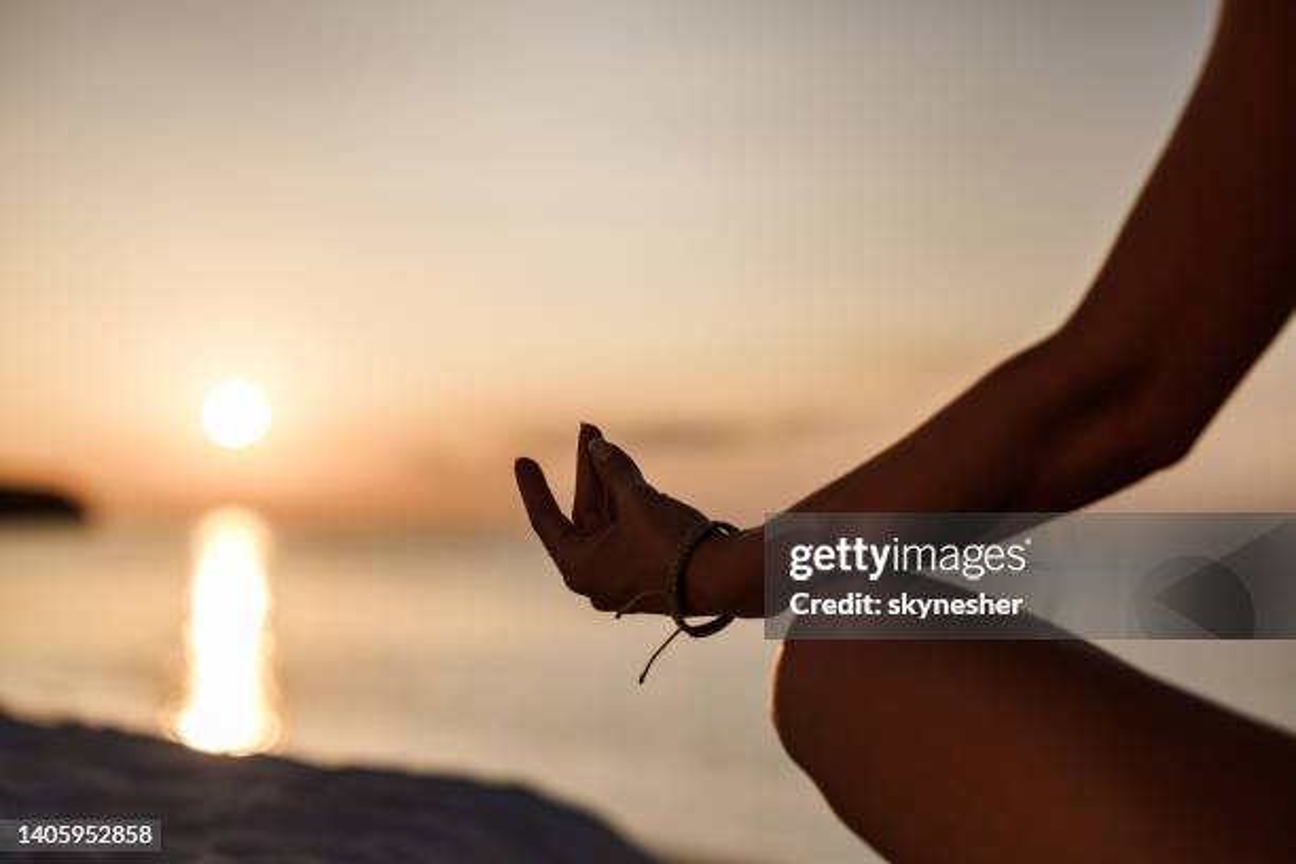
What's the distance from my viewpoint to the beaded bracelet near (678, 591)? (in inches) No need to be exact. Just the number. 41
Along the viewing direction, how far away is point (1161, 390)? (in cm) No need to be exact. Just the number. 90
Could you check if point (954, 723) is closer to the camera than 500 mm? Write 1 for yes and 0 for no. 0
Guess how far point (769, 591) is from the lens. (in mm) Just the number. 996
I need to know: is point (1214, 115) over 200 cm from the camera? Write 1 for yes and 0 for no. 0
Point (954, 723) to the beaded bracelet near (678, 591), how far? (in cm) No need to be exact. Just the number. 20
